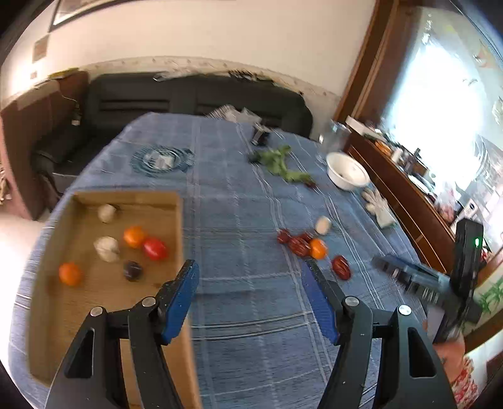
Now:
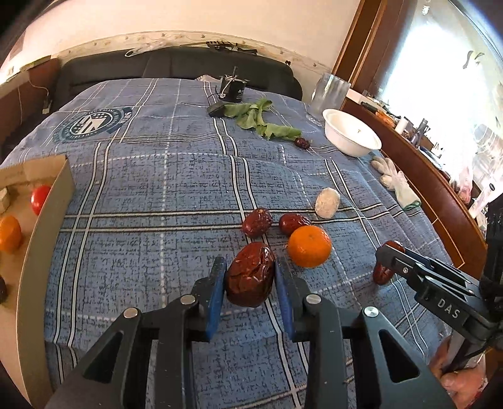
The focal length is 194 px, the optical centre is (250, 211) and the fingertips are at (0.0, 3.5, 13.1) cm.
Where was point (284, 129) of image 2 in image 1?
[300, 175]
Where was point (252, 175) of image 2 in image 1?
[282, 209]
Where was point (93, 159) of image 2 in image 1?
[188, 195]
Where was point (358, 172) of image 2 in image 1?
[347, 204]
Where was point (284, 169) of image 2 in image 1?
[299, 204]
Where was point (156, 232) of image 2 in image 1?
[238, 238]
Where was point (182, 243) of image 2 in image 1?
[252, 245]
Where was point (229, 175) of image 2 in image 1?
[270, 209]
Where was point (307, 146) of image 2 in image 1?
[314, 186]
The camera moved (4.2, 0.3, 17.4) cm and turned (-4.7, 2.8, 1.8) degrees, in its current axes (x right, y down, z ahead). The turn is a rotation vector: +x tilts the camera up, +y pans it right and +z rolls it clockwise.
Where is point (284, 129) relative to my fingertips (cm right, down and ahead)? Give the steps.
Same point in image 1: (300, 175)
Lens distortion: too large to triangulate
Depth by eye ≈ 31.0 cm
Right of the camera ≈ 5.9 cm
Down from the camera ≈ -14.2 cm
Offset = (right, down, depth) − fingertips = (5.9, -14.2, 31.0) − (0.0, 3.5, 13.1) = (5.9, -17.7, 17.9) cm
Would the fingertips close on that exact spot? no
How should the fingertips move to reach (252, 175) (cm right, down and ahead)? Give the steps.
Same point in image 1: (282, 209)
Lens distortion: small
Without the rotation = (282, 209) rotated by (4.7, -2.8, -1.8) degrees = (272, 192)
Disparity in x = 272 − 252 = 20 px
Pixels from centre = 272 − 250 = 22 px
Depth = (focal length × move right − pixels from centre × move ahead) ÷ disparity = (194 × 4.2 − 22 × 17.4) ÷ 20 = (814.8 − 382.8) ÷ 20 = 432 ÷ 20 = 21.6 cm
Right of the camera = (x − centre x) × depth ÷ focal length = (252 − 250) × 21.6 ÷ 194 = 0.2 cm
Down from the camera = (y − centre y) × depth ÷ focal length = (175 − 211) × 21.6 ÷ 194 = -4.0 cm
Offset = (right, down, depth) − fingertips = (0.2, -4.0, 21.6) − (0.0, 3.5, 13.1) = (0.2, -7.5, 8.5) cm
Would the fingertips close on that exact spot? no
